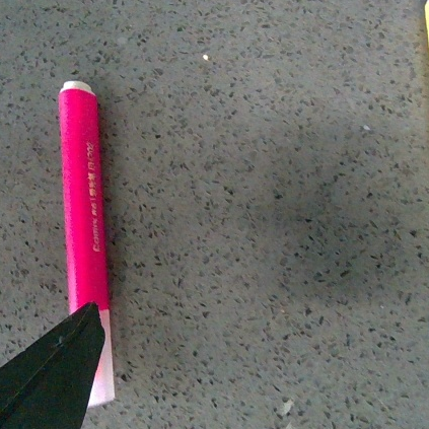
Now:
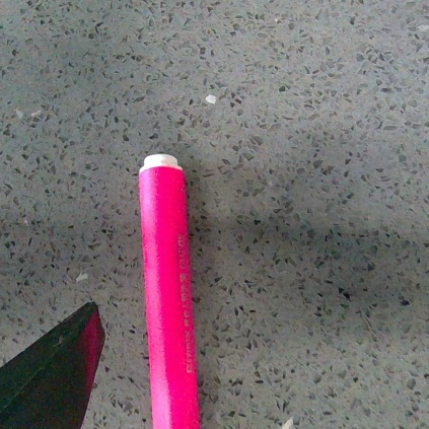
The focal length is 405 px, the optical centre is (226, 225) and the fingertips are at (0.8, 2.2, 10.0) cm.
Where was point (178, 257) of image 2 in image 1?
[87, 160]
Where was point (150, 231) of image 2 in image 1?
[64, 141]
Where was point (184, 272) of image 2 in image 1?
[93, 173]
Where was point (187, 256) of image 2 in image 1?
[96, 161]
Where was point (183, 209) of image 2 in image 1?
[92, 124]
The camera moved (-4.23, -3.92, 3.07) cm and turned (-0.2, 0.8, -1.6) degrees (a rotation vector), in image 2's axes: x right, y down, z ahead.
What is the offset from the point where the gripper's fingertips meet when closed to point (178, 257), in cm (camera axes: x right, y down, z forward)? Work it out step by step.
Same point in image 1: (87, 160)
Lens distortion: small
With the camera's turn undone = (87, 160) rotated by (0.2, -0.8, 1.6) degrees = (82, 154)
Shift in y = 154 − 257 = -103 px
Pixels from centre = 154 − 225 = -71 px
Depth = (focal length × move down − pixels from centre × move ahead) / shift = (405 × (-3.92) − (-71) × 3.07) / (-103) = (-1587.6 − (-217.97)) / (-103) = -1369.63 / (-103) = 13.3 cm
Right of the camera = (x − centre x) × depth / focal length = (178 − 226) × 13.3 / 405 = -1.6 cm
Down from the camera = (y − centre y) × depth / focal length = (257 − 225) × 13.3 / 405 = 1.1 cm
From the fingertips = (right, down, depth) − fingertips = (-1.6, 1.1, 13.3) − (0.8, 2.2, 10.0) = (-2.4, -1.1, 3.3) cm
Is that point where the fingertips would close? no
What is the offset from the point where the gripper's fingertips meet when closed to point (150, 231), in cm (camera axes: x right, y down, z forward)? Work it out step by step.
Same point in image 1: (64, 141)
Lens distortion: small
With the camera's turn undone = (64, 141) rotated by (0.2, -0.8, 1.6) degrees = (60, 134)
Shift in y = 134 − 231 = -97 px
Pixels from centre = 134 − 225 = -91 px
Depth = (focal length × move down − pixels from centre × move ahead) / shift = (405 × (-3.92) − (-91) × 3.07) / (-97) = (-1587.6 − (-279.37)) / (-97) = -1308.23 / (-97) = 13.5 cm
Right of the camera = (x − centre x) × depth / focal length = (150 − 226) × 13.5 / 405 = -2.5 cm
Down from the camera = (y − centre y) × depth / focal length = (231 − 225) × 13.5 / 405 = 0.2 cm
From the fingertips = (right, down, depth) − fingertips = (-2.5, 0.2, 13.5) − (0.8, 2.2, 10.0) = (-3.3, -2.0, 3.5) cm
Is that point where the fingertips would close? no
